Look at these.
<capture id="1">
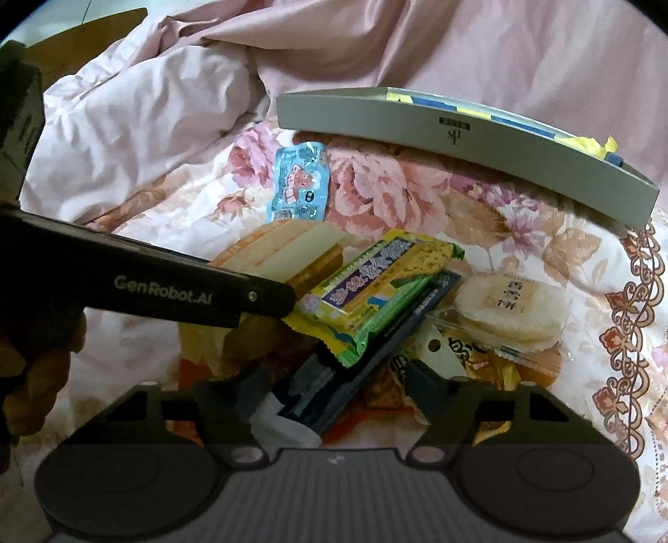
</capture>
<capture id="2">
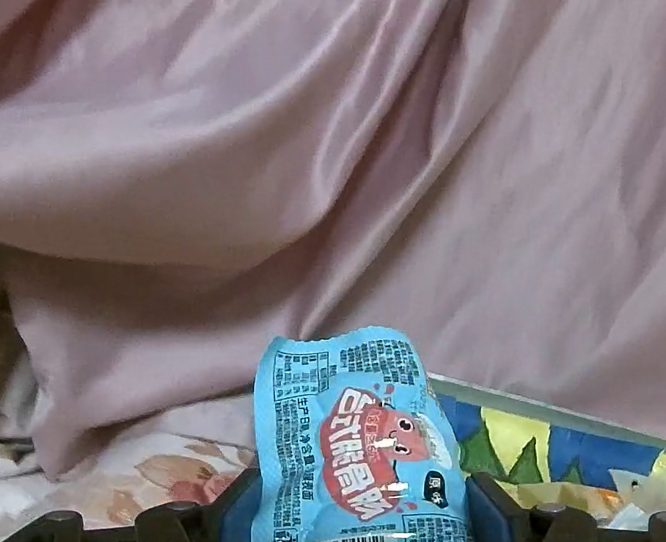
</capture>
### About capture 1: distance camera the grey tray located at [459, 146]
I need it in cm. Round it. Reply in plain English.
As far as I can tell, the grey tray located at [459, 146] is 20 cm from the camera.

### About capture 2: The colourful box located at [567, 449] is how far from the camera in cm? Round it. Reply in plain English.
The camera sees the colourful box located at [567, 449] at a depth of 36 cm.

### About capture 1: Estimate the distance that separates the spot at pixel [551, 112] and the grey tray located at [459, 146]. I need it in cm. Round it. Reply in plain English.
Measured point to point, the spot at pixel [551, 112] and the grey tray located at [459, 146] are 35 cm apart.

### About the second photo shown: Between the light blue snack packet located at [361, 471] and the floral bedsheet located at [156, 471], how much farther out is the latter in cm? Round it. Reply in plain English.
Measured from the camera, the floral bedsheet located at [156, 471] sits behind the light blue snack packet located at [361, 471] by 13 cm.

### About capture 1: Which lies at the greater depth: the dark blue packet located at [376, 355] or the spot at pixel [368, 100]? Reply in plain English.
Of the dark blue packet located at [376, 355] and the spot at pixel [368, 100], the one sitting further away is the spot at pixel [368, 100].

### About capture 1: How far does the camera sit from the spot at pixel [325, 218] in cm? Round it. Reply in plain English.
The spot at pixel [325, 218] is at a depth of 29 cm.

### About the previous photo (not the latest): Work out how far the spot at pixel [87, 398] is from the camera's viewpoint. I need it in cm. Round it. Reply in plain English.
Along the camera's viewing axis, the spot at pixel [87, 398] is 15 cm out.

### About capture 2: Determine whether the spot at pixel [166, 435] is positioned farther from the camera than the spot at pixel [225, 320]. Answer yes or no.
no

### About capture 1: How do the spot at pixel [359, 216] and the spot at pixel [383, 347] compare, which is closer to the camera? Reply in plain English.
Of the spot at pixel [359, 216] and the spot at pixel [383, 347], the shallower in depth is the spot at pixel [383, 347].

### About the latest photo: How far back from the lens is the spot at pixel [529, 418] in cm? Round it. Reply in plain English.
The photo places the spot at pixel [529, 418] at a depth of 37 cm.

